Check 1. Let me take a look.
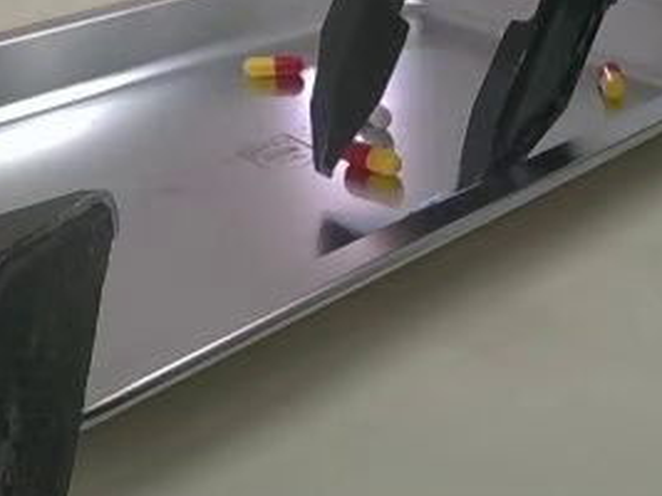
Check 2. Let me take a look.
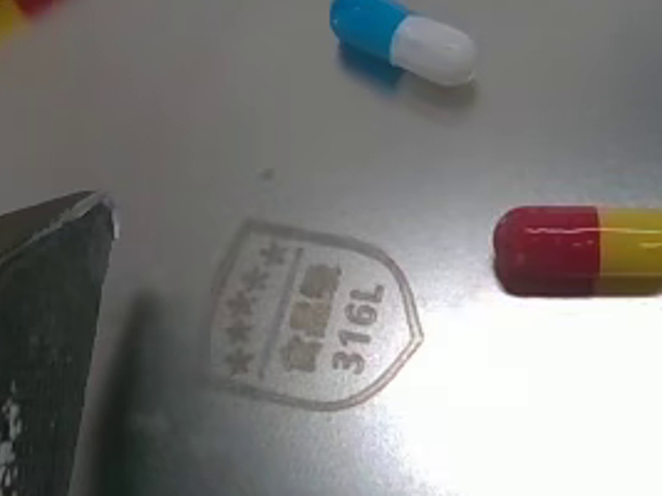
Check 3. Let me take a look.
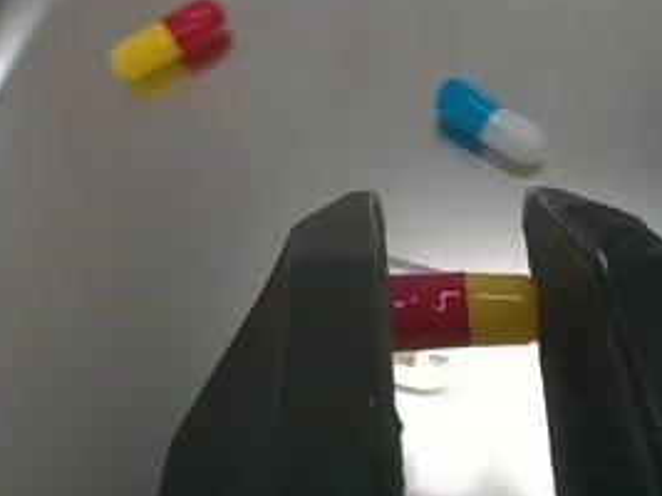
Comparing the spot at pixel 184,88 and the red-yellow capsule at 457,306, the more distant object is the spot at pixel 184,88.
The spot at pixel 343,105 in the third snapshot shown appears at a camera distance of 6.7 inches.
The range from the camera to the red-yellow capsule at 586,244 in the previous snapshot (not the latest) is 4.0 inches.
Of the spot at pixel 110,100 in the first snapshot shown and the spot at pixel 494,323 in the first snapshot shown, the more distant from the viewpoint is the spot at pixel 110,100 in the first snapshot shown.
